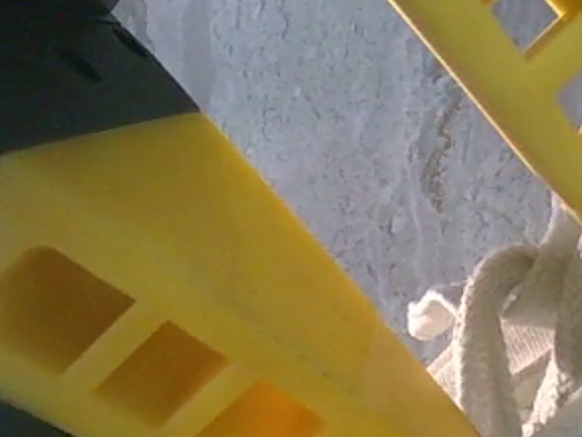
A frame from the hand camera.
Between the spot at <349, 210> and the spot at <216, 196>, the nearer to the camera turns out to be the spot at <216, 196>.
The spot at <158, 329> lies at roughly 8.0 centimetres from the camera.
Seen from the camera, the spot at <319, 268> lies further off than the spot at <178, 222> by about 2.2 centimetres.
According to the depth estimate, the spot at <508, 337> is 12.0 centimetres from the camera.
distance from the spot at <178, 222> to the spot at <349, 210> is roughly 16.2 centimetres
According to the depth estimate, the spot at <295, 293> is 8.7 centimetres from the camera.
